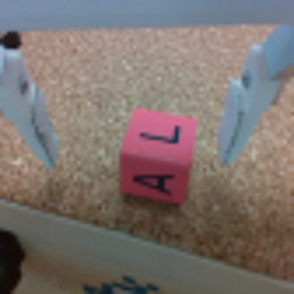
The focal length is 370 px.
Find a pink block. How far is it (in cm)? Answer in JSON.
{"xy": [155, 155], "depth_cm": 18.0}
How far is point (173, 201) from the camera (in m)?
0.20
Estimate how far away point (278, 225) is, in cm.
19.9
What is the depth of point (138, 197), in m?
0.21
